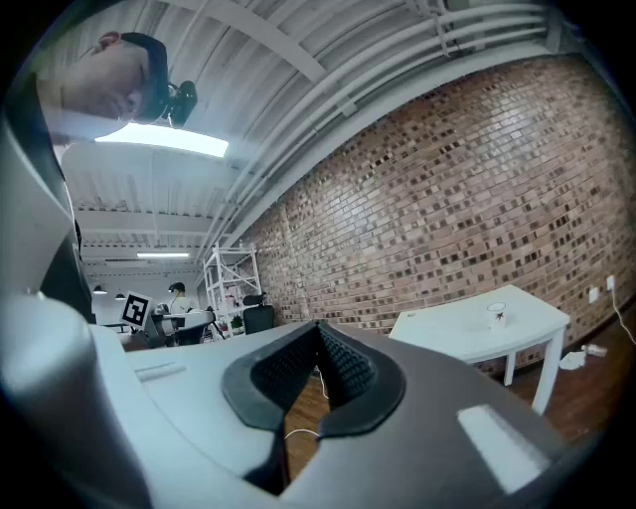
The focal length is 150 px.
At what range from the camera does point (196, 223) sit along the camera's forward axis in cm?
268.1

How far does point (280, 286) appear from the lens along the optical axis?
1.932 metres

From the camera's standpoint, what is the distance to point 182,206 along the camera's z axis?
224.0 cm

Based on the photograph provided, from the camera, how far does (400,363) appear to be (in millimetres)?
54

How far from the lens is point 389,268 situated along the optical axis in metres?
1.085

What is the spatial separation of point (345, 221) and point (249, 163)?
1244mm

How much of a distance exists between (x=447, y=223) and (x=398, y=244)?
372mm

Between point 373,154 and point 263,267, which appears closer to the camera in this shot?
point 373,154

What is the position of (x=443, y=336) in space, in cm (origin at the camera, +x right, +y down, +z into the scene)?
(58.8, 40.7, 53.0)

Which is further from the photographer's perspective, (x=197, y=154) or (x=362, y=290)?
(x=197, y=154)

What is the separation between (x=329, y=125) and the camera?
56.33 inches

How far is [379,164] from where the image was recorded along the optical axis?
111.5 cm

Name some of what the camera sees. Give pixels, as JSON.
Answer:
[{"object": "cup", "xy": [498, 314]}, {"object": "table", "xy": [467, 328]}]

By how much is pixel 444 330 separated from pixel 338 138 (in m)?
1.810

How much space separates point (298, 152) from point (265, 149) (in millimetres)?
532

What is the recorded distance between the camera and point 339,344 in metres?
0.079

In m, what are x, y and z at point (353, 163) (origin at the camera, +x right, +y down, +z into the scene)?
(0.318, -0.805, 1.266)

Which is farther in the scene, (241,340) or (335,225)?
(335,225)
